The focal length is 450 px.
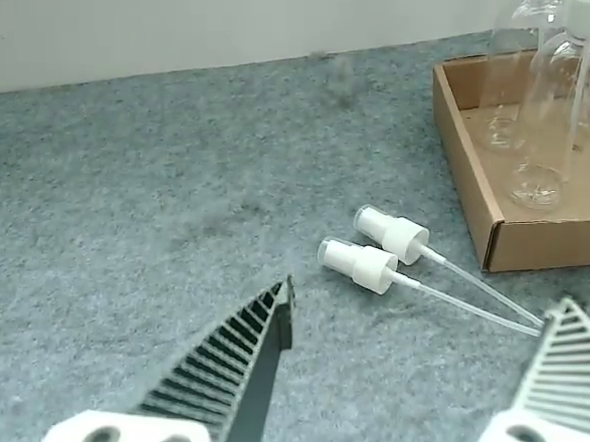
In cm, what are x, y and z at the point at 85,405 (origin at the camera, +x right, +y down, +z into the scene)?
(-10.6, 9.4, 23.3)

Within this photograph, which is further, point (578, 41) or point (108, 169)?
point (108, 169)

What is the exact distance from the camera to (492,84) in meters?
0.307

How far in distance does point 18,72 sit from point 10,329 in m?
0.315

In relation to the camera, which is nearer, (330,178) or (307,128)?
(330,178)

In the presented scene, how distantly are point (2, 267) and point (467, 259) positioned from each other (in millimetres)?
300

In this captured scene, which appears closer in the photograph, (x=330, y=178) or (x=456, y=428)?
(x=456, y=428)

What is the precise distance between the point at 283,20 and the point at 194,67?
0.332ft

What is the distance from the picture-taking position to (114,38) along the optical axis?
1.439 ft

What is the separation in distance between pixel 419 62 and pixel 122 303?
1.007 ft

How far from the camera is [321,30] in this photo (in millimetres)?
418

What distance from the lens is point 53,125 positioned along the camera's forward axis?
0.422 meters

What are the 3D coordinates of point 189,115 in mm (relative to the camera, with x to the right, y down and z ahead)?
(-92, -92, 397)

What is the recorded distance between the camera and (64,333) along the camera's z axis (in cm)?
26.5

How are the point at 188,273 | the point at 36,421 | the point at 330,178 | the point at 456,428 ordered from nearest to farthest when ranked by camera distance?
the point at 456,428 → the point at 36,421 → the point at 188,273 → the point at 330,178

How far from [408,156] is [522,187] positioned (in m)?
0.076

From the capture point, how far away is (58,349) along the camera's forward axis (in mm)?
259

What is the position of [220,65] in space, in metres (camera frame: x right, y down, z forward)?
(-0.073, -0.152, 0.448)

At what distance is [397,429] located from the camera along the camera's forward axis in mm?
200

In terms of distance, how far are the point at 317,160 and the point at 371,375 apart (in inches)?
6.47

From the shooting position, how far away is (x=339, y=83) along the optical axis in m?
0.392

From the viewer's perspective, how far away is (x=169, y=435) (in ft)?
0.243

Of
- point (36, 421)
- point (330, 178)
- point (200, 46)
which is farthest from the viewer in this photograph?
point (200, 46)
